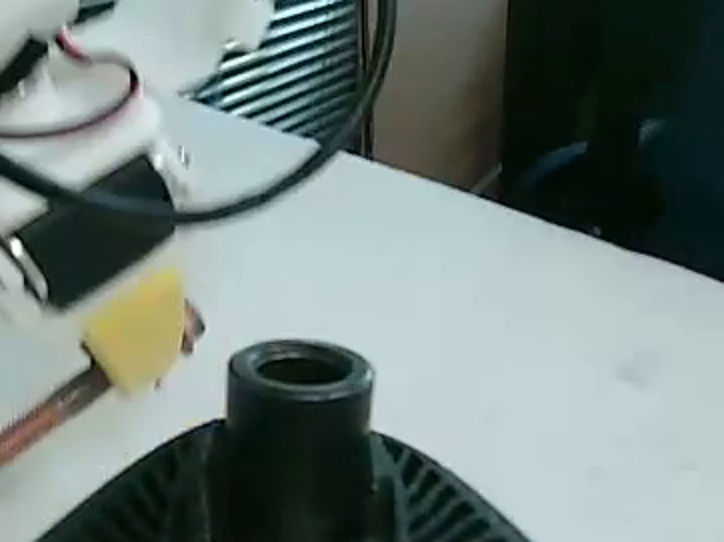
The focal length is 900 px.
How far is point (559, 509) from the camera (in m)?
0.309
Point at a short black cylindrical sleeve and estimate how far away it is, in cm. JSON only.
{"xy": [297, 517], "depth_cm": 12.5}
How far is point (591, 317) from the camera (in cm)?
41.0
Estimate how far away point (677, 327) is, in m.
0.407
